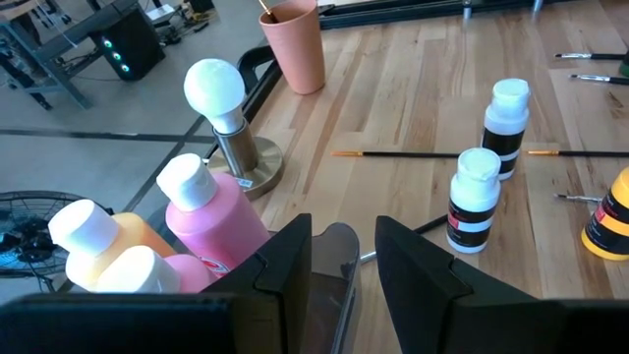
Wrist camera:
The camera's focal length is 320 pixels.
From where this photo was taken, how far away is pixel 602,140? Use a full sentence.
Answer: Looking through the camera, pixel 602,140 is about 12.6 inches away.
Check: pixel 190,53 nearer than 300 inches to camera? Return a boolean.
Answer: true
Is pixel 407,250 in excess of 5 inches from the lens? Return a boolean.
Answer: false
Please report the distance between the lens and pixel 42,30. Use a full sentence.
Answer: Seen from the camera, pixel 42,30 lies at a depth of 111.2 inches.
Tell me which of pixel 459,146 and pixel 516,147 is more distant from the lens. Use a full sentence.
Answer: Of pixel 459,146 and pixel 516,147, the one with the larger depth is pixel 459,146.
